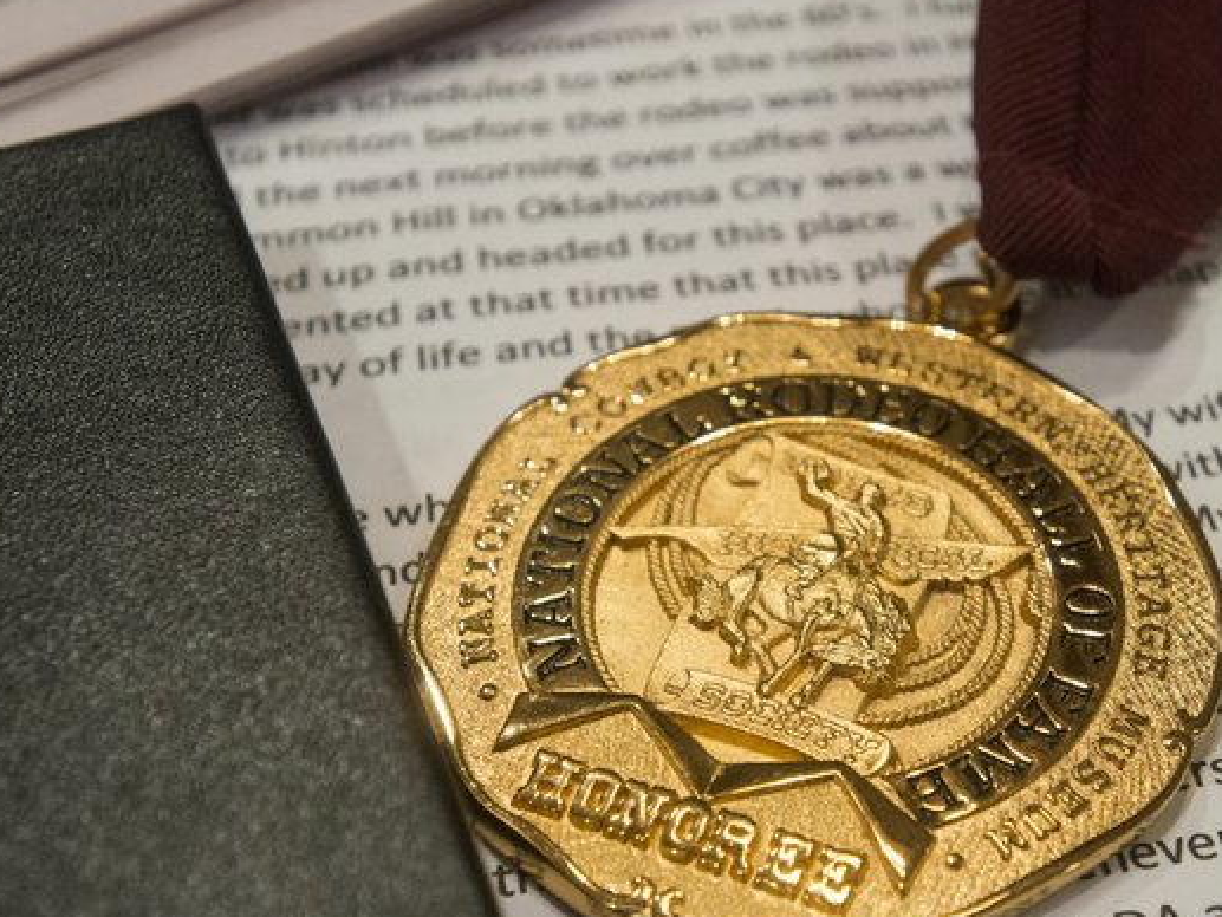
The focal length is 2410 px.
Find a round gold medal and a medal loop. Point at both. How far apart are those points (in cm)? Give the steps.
Round gold medal: at (811, 634), depth: about 19.9 cm
Medal loop: at (965, 294), depth: about 23.0 cm
Offset in the image plane: about 3.7 cm
Depth offset = 23.0 - 19.9 = 3.1 cm
Straight-line distance = sqrt(offset in the image plane^2 + depth offset^2) = sqrt(3.7^2 + 3.1^2) = 4.8 cm
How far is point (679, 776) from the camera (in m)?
0.193
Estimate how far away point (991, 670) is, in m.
0.198
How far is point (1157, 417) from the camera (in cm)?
22.3
